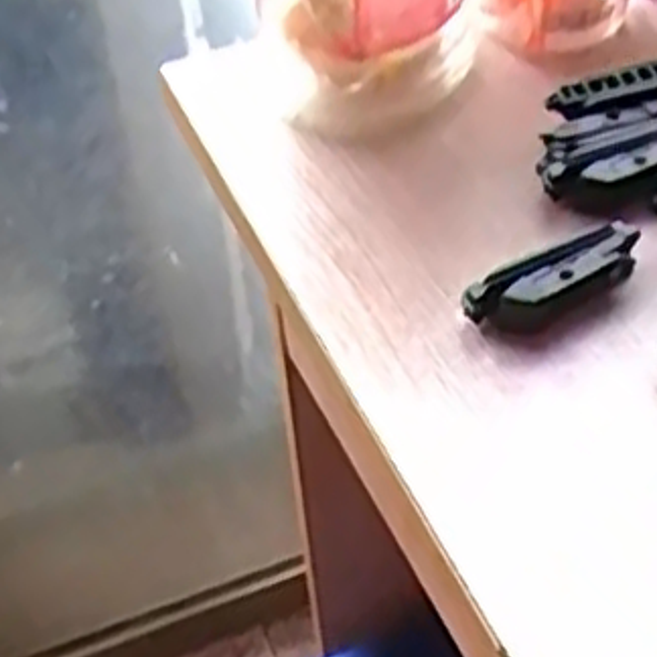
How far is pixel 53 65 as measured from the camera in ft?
2.560

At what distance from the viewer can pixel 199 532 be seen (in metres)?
1.294

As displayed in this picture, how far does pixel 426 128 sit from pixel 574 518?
0.752ft

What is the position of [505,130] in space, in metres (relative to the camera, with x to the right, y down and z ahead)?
(0.083, -0.093, 0.585)

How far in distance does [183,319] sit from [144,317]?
0.046m

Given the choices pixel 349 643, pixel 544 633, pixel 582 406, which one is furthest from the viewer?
pixel 349 643

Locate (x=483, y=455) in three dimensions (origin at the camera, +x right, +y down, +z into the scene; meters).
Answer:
(0.055, 0.045, 0.439)

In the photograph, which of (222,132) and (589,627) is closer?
(589,627)

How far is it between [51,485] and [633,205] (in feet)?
3.112

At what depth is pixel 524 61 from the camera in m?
0.605

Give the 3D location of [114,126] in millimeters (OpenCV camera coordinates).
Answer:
(-141, -134, 852)

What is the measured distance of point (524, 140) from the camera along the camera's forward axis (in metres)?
0.580

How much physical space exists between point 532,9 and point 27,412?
3.122ft

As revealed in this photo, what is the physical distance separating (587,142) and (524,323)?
0.322 feet

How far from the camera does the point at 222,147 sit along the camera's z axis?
55.5cm

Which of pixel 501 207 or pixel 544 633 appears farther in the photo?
pixel 501 207

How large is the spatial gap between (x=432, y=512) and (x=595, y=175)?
17.5 centimetres

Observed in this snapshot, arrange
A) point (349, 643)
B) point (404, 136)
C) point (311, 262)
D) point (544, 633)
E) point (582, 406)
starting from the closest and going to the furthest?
point (544, 633) → point (582, 406) → point (311, 262) → point (404, 136) → point (349, 643)

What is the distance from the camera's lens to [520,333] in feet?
1.586

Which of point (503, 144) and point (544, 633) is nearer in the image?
point (544, 633)

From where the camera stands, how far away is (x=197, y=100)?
577mm

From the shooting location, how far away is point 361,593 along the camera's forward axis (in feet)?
2.891

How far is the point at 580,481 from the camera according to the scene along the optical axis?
0.434 metres
